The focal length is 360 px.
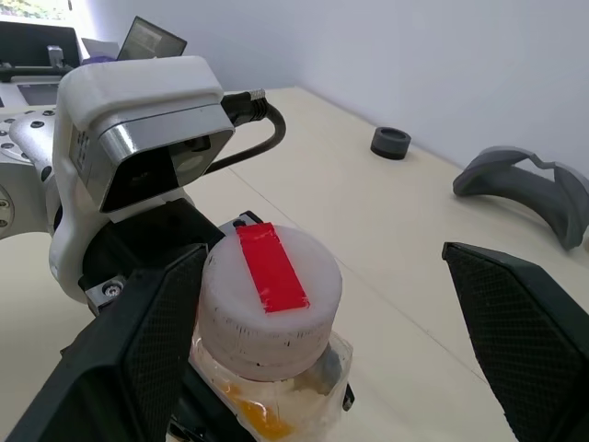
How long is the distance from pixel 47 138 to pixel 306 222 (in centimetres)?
29.3

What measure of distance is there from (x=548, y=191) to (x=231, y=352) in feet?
1.825

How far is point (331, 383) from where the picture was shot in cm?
10.8

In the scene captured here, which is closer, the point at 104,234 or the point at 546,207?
the point at 104,234

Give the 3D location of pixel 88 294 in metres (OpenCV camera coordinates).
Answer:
(-0.068, 0.025, 0.125)

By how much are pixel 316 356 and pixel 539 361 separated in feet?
0.179

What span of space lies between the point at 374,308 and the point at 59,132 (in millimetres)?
285

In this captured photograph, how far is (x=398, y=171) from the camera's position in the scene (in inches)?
23.78

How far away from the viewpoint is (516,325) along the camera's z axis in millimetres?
71

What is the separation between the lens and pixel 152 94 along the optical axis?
0.324 feet

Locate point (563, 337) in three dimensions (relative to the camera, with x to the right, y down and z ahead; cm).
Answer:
(4.7, 2.0, 6.0)

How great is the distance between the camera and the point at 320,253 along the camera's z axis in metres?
0.109

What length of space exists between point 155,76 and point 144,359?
0.253ft

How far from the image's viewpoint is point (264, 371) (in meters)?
0.098

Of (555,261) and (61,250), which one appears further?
(555,261)

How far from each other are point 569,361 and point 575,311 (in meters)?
0.011

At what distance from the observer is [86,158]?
10.3cm

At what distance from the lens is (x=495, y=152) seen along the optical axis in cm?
50.3

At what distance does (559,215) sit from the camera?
1.629 feet

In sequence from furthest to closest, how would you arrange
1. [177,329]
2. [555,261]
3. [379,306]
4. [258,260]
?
[555,261] > [379,306] > [258,260] > [177,329]

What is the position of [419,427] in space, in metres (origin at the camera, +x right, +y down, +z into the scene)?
(0.089, 0.139, 0.241)

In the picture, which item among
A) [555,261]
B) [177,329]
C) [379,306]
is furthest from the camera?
[555,261]
